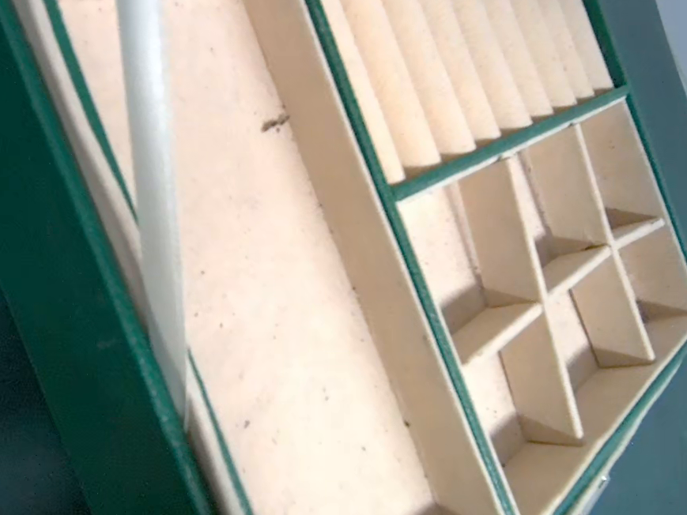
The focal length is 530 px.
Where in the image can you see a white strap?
[145,135]

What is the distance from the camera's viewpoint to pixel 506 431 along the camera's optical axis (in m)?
0.17

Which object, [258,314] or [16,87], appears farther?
[258,314]

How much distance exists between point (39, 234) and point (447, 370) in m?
0.10

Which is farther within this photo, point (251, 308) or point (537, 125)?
point (537, 125)

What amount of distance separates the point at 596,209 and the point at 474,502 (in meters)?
0.12

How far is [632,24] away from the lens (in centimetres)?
54.2

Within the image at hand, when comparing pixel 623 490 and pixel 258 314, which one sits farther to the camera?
pixel 623 490

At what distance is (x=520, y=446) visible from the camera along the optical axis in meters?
0.18

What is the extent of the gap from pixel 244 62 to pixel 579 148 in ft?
0.44

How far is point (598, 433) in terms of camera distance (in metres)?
0.19

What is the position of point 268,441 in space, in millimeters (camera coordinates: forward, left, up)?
(115, 17, -38)

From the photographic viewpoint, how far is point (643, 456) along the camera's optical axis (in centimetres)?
34.5

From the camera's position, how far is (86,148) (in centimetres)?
7.8

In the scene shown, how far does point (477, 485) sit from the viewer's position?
140mm

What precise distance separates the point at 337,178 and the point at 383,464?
6.7 centimetres

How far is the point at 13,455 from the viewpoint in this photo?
106 mm

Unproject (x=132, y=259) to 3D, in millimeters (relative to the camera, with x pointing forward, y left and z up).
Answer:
(78, 33, 0)
